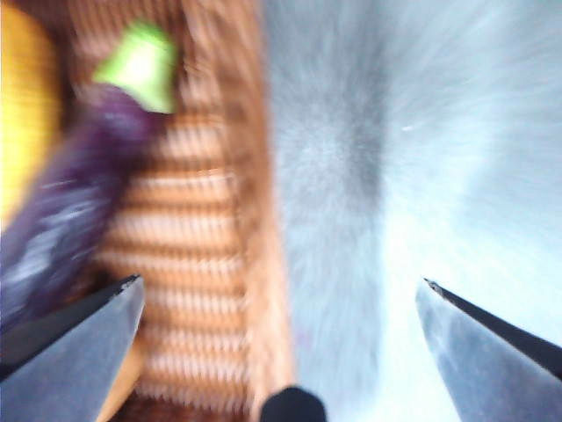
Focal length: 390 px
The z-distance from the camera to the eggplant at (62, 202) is 15.0 cm.
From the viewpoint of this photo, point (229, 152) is 17.3 cm away.
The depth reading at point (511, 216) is 15.1 cm.
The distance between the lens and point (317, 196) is 17.4 cm.
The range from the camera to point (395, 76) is 14.5 cm.
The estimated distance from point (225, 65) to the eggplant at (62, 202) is 8.1 cm.
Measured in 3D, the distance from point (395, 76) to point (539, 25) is 4.6 cm.
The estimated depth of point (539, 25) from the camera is 12.5 cm.
